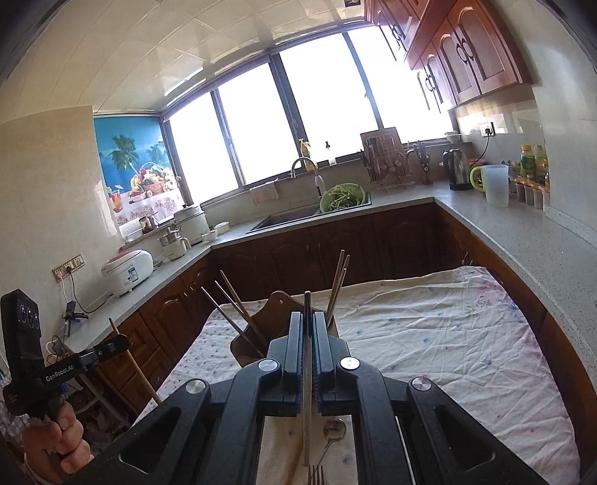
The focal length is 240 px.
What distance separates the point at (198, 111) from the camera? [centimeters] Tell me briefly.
197.2 cm or so.
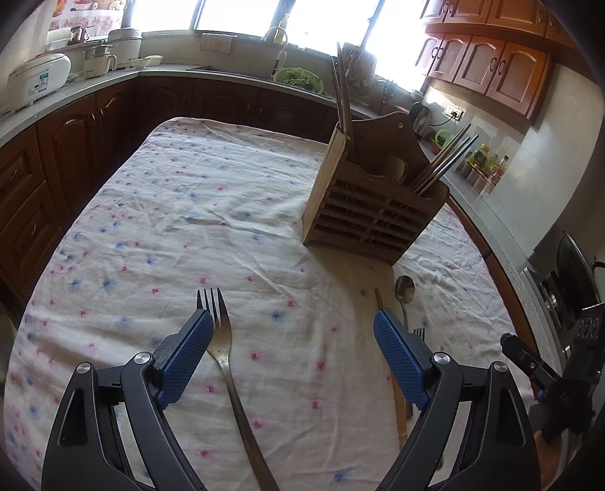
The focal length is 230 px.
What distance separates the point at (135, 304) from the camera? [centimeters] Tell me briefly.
16.8 cm or so.
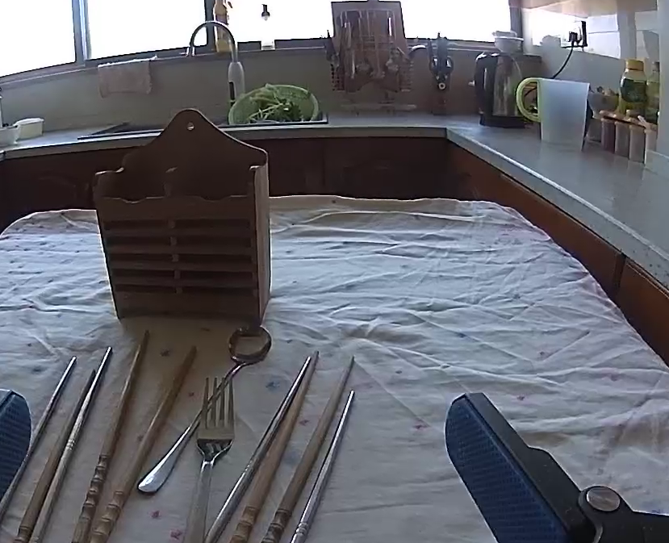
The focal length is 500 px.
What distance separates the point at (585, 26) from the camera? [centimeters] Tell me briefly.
138.8 cm or so.
